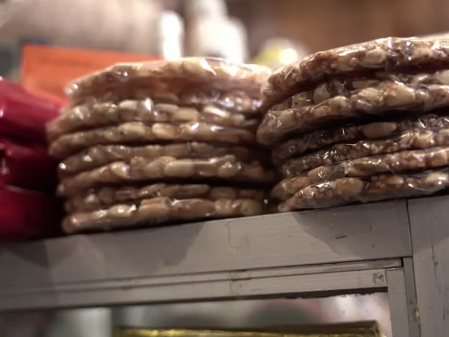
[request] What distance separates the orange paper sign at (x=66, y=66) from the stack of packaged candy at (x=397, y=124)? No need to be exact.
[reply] about 0.26m
